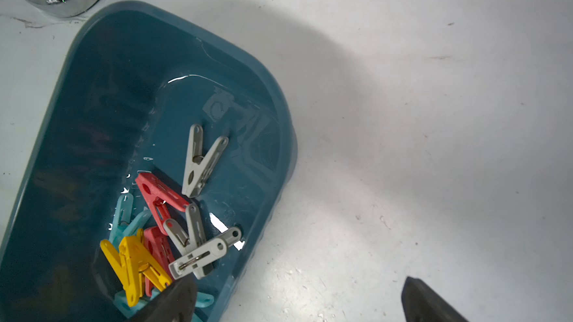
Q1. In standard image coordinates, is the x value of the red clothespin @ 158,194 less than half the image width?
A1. Yes.

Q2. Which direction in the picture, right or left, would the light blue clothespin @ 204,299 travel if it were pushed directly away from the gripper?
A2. Left.

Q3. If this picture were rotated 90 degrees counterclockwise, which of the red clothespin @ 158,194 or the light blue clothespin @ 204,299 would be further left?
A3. The red clothespin.

